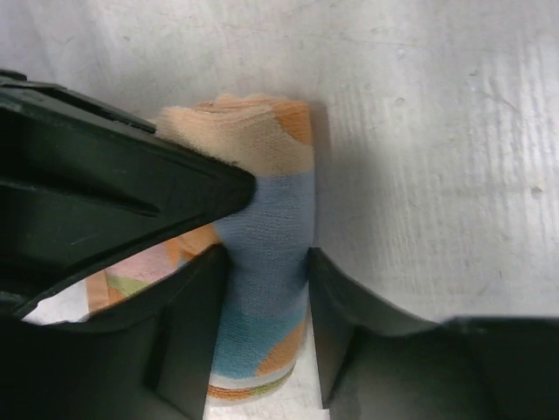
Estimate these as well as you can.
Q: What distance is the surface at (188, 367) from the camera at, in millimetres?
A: 86 mm
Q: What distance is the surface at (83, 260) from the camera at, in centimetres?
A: 12.2 cm
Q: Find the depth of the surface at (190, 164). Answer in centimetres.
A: 11.9 cm
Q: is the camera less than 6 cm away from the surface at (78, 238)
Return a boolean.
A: false
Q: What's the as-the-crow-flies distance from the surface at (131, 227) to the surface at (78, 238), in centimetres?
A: 1.8 cm
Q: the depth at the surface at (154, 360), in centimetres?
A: 6.5 cm
